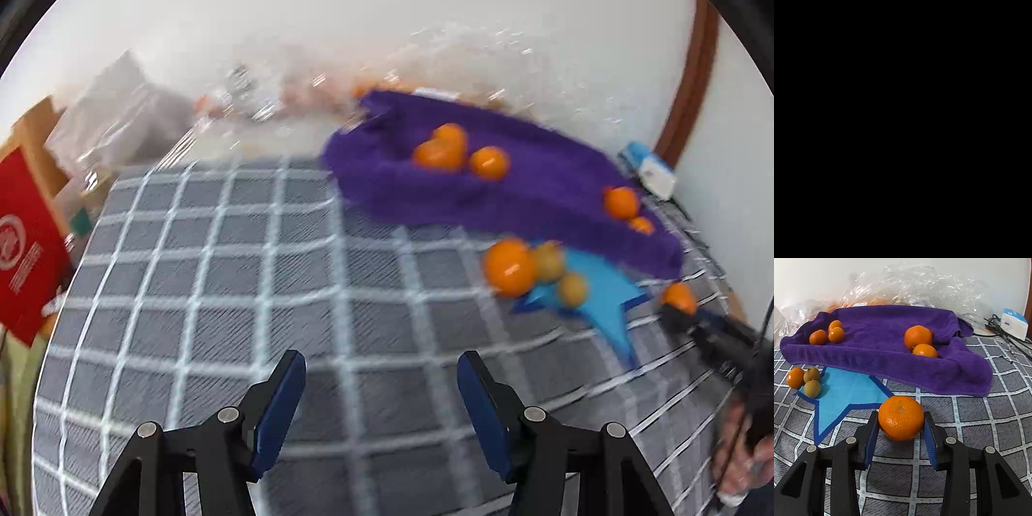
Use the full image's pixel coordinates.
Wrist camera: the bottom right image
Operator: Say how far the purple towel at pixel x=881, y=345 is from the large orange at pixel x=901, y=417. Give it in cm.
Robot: about 15.8 cm
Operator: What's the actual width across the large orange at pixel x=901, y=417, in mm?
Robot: about 36 mm
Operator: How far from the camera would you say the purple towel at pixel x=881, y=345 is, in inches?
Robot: about 8.8 in
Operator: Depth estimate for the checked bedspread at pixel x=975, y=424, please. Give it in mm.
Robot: about 122 mm
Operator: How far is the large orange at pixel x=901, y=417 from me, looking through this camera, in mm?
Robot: about 95 mm
